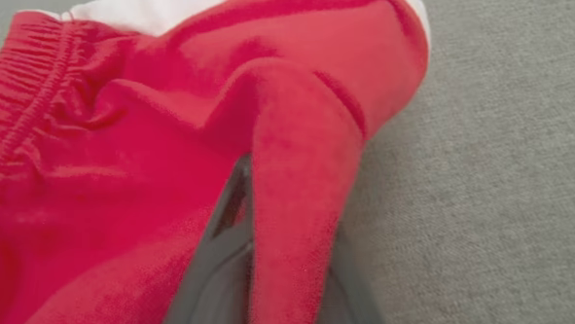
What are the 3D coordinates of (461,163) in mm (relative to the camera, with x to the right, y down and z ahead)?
(55, 0, 151)

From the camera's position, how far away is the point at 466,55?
0.593 ft

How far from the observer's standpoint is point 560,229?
0.132 meters

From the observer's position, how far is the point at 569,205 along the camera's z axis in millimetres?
136

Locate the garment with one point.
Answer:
(58,156)

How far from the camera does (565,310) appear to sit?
0.120 m

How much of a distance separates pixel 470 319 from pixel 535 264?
0.024m

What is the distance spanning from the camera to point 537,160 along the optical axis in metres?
0.147

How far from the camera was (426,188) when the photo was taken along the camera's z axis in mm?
147

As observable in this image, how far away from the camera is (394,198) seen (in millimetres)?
147

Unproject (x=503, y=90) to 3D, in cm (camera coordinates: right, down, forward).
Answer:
(7.6, -2.5, 16.7)

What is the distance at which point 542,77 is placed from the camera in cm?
16.7
